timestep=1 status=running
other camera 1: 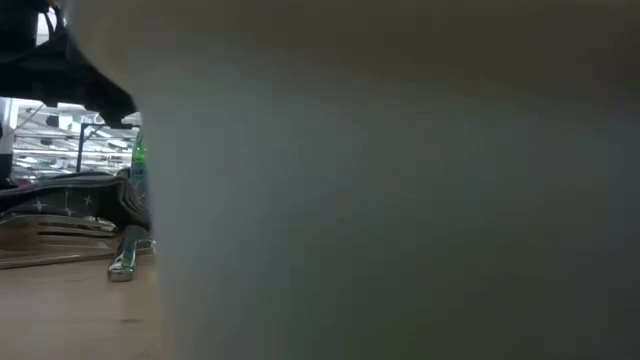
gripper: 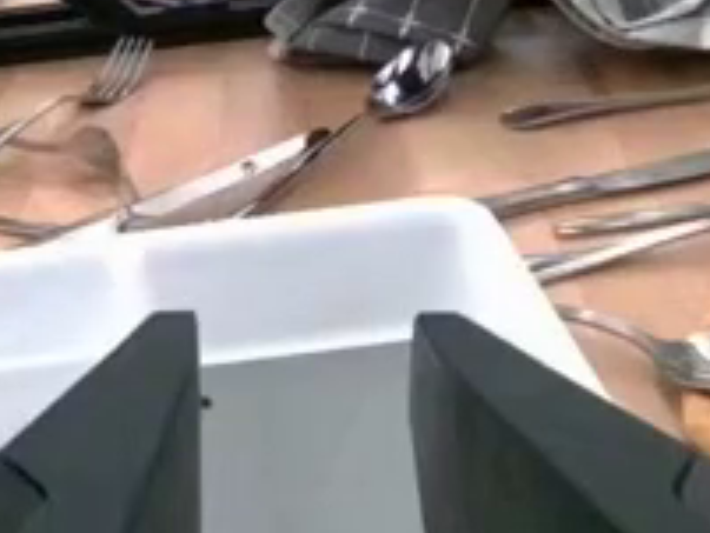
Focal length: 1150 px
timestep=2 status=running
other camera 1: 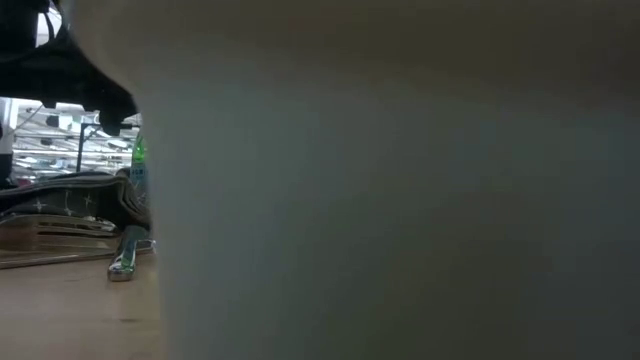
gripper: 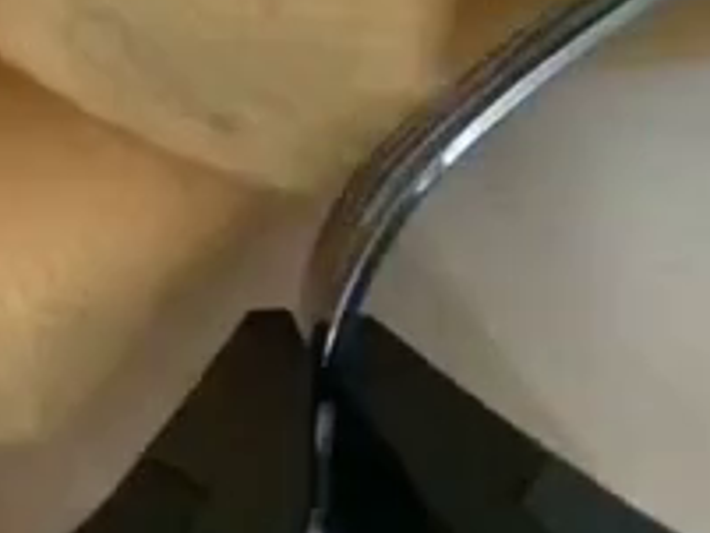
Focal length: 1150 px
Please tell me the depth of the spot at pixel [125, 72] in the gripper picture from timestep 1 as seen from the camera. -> The camera is 67.0cm from the spot at pixel [125, 72] in the gripper picture from timestep 1.
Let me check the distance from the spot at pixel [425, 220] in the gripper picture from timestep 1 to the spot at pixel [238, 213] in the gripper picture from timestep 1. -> About 13.2cm, straight-line.
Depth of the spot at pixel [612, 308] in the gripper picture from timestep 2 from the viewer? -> It's 14.4cm away.
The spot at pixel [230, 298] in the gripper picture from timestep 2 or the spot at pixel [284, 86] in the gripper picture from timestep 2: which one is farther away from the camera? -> I'd go with the spot at pixel [230, 298] in the gripper picture from timestep 2.
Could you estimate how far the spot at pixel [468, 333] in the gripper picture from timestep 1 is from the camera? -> The depth is 10.4cm.
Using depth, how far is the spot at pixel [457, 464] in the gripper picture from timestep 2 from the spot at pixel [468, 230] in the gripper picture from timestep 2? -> Looks like 6.9cm.
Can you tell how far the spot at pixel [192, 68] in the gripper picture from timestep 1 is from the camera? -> 67.6cm, roughly.
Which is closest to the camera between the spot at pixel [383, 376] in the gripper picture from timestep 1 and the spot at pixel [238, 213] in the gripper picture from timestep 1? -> The spot at pixel [383, 376] in the gripper picture from timestep 1 sits closer.
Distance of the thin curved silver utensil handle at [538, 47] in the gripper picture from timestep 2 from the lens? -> About 12.4cm.
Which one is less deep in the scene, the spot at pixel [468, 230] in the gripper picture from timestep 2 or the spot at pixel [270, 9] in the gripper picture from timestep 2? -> It's the spot at pixel [270, 9] in the gripper picture from timestep 2.
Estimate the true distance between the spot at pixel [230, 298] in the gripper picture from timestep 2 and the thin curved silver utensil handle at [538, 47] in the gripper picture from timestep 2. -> ~4.7cm
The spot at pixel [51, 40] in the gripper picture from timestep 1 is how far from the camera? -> I'd estimate 72.0cm.
